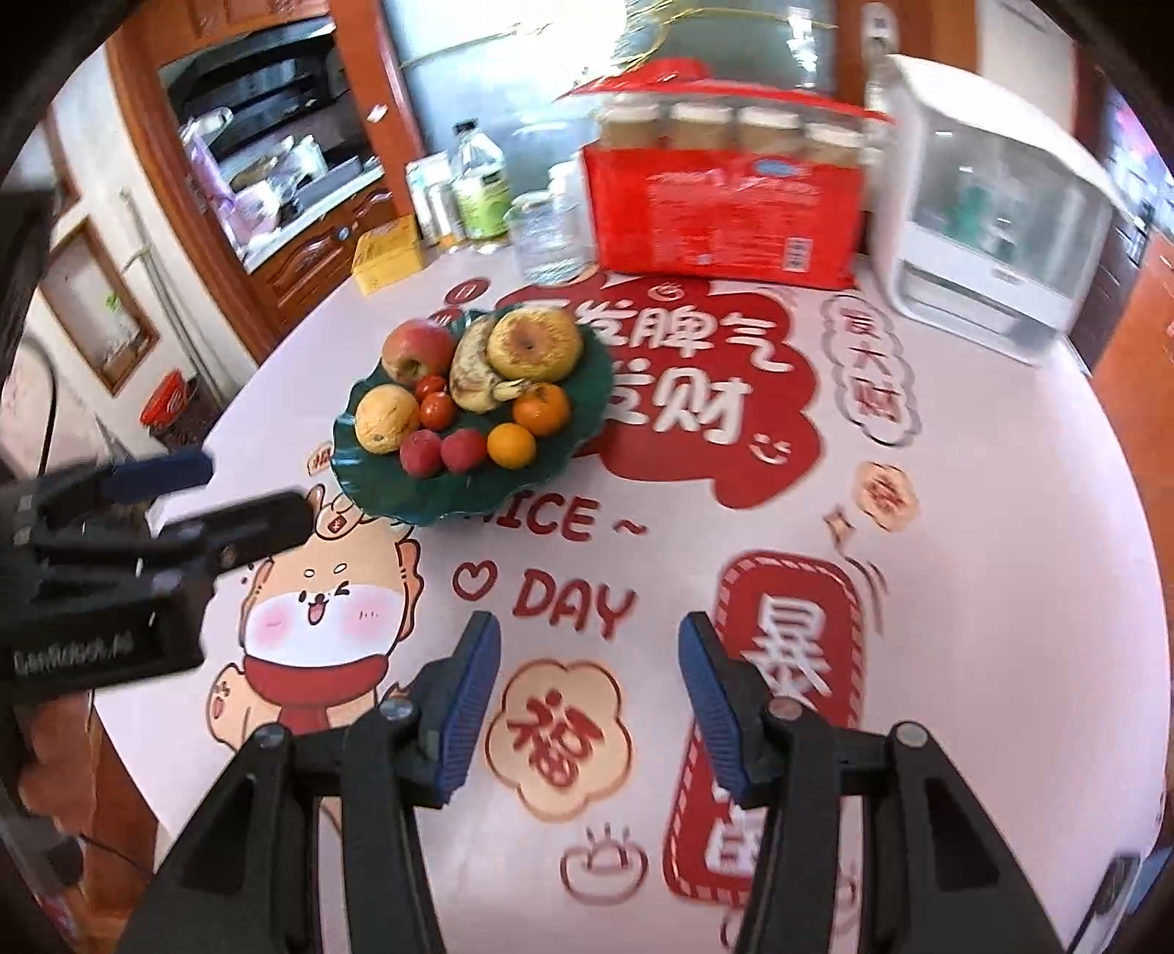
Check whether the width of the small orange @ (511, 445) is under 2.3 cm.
No.

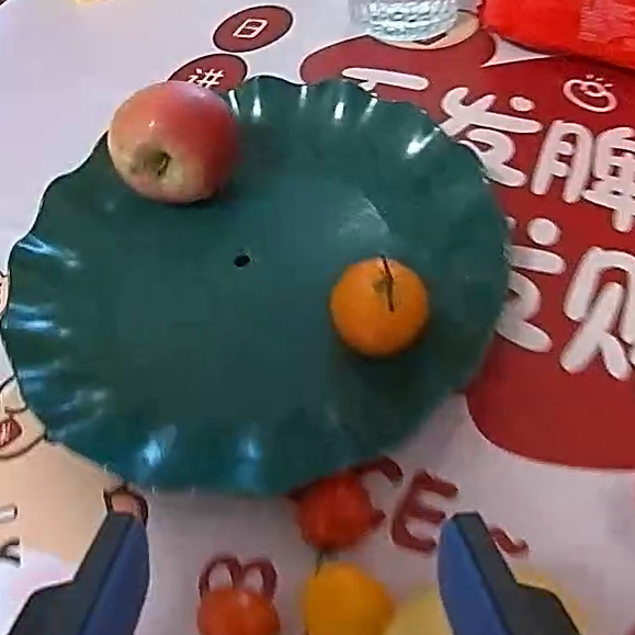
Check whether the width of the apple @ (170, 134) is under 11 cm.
Yes.

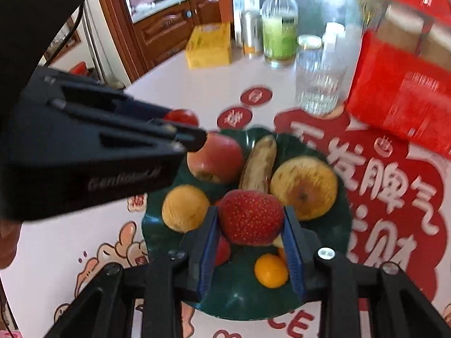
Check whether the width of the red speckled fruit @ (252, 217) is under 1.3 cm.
No.

